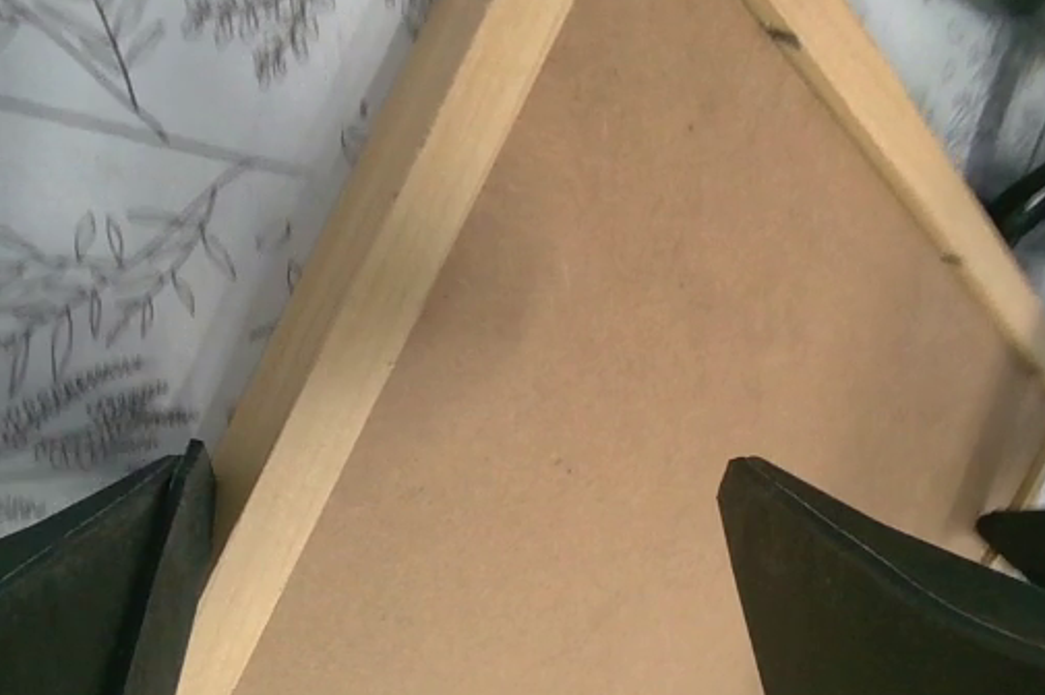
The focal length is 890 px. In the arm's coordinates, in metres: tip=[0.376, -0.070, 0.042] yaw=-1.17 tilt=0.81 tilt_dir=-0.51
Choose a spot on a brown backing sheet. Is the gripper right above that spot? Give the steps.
Brown backing sheet: at (704, 305)
Spot straight below the gripper: (384, 413)
Gap right in the picture: about 0.093 m
Gap up in the picture: about 0.000 m
Picture right, in the arm's axes = (cos(yaw), sin(yaw)) = (cos(-1.17), sin(-1.17)) = (0.390, -0.921)
Picture up, in the arm's axes = (-sin(yaw), cos(yaw)) = (0.921, 0.390)
Move = gap right * picture right + gap up * picture up = 0.093 * (0.390, -0.921) + 0.000 * (0.921, 0.390) = (0.036, -0.086) m
New position = tip + move = (0.376, -0.070) + (0.036, -0.086) = (0.412, -0.156) m
Distance to move = sqrt(0.036^2 + (-0.086)^2) = 0.093 m
Lined up (within 0.02 m)? 0.093 >= 0.02, so no
